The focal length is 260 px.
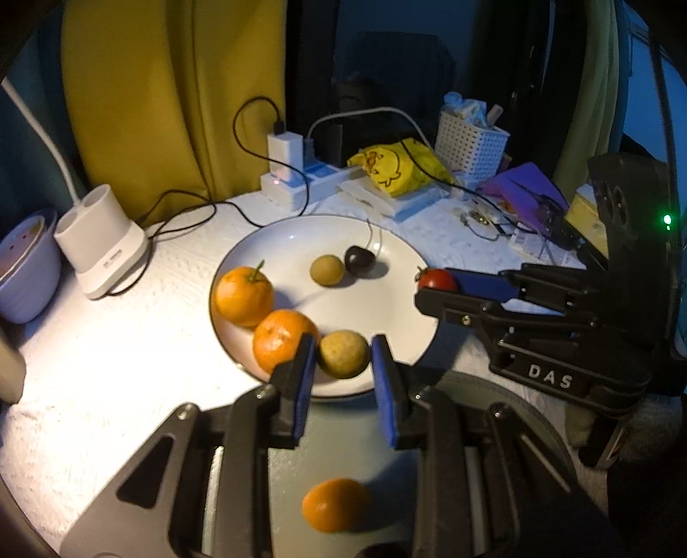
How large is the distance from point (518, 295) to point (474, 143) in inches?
11.98

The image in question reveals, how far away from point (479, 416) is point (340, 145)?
0.34m

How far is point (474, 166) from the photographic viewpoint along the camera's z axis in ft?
1.19

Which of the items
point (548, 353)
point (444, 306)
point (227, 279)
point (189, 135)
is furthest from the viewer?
point (189, 135)

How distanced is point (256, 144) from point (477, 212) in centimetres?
31.4

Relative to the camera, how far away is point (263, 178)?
0.32m

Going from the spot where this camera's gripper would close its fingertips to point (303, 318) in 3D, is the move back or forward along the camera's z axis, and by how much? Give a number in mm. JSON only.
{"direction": "forward", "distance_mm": 26}

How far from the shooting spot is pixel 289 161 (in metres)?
0.29

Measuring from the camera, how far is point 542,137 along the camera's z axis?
0.62 meters

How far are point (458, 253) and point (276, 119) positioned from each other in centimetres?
27.1

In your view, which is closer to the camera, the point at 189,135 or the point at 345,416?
the point at 345,416

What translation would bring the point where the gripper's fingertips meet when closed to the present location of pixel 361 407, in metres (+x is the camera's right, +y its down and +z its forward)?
(0.014, 0.050, 0.027)

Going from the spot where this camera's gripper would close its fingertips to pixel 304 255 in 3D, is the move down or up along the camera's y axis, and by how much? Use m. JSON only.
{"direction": "up", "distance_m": 0.055}

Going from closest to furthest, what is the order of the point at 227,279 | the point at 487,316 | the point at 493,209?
the point at 487,316, the point at 227,279, the point at 493,209

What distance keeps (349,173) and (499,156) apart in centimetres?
27.7

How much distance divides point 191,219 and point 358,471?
12.51 inches

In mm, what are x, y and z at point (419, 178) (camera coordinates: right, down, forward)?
(98, -124, 305)

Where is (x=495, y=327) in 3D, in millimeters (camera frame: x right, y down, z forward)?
(72, 23, 106)

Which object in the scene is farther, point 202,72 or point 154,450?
point 202,72

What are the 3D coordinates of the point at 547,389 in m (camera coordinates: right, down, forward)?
(0.080, 0.044, 0.071)

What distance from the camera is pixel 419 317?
7.65 inches

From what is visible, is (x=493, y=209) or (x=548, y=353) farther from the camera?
(x=493, y=209)

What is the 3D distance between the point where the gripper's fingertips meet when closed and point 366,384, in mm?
42

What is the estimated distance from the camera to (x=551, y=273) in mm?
131

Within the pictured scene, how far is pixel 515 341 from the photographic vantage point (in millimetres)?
90

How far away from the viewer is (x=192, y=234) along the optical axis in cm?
26.9

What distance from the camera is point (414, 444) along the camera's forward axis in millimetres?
63
